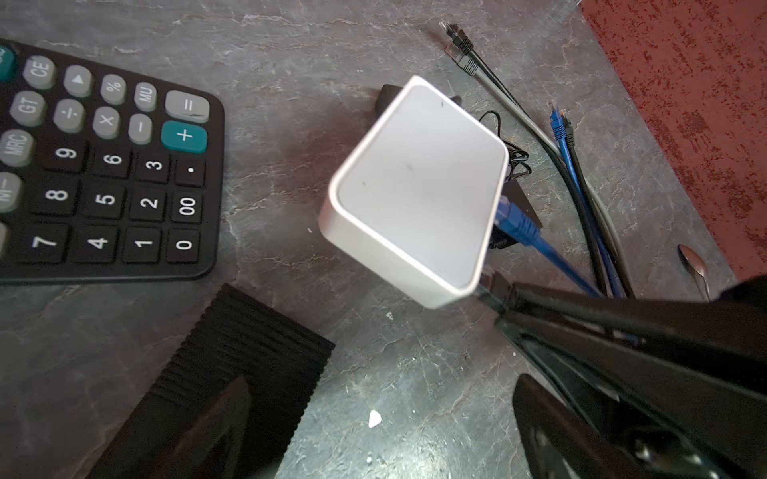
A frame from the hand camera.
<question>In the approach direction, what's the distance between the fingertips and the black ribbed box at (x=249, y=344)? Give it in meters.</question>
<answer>approx. 0.04 m</answer>
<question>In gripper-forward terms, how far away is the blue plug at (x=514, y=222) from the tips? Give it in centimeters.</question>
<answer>approx. 7 cm</answer>
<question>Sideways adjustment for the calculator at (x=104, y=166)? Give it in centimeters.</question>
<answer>14 cm left</answer>
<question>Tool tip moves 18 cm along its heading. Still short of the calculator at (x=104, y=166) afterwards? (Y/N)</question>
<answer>N</answer>
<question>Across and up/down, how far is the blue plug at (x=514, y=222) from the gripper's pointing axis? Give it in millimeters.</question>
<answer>74 mm right / 30 mm up</answer>
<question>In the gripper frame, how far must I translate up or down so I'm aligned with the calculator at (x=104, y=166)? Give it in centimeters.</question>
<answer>6 cm up</answer>
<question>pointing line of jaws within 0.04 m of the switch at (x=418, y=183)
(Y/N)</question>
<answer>N</answer>
